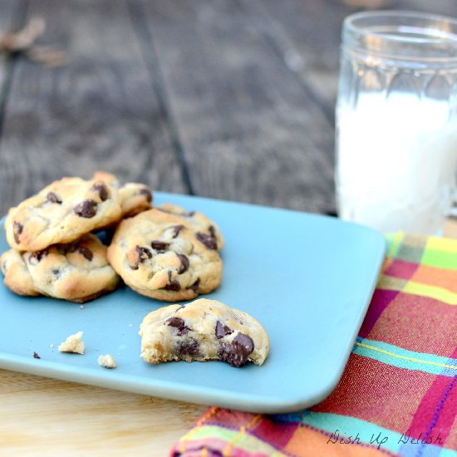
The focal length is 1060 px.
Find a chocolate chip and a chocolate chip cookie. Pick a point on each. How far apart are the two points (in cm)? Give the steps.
Chocolate chip: at (237, 350), depth ≈ 48.6 cm
Chocolate chip cookie: at (203, 335), depth ≈ 49.3 cm
Difference across the image ≈ 1.7 cm
Depth difference = 49.3 - 48.6 = 0.7 cm
Distance = sqrt(difference across the image^2 + depth difference^2) = sqrt(1.7^2 + 0.7^2) = 1.8 cm
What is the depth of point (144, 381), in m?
0.467
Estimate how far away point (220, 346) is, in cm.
49.2
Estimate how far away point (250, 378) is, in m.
0.481
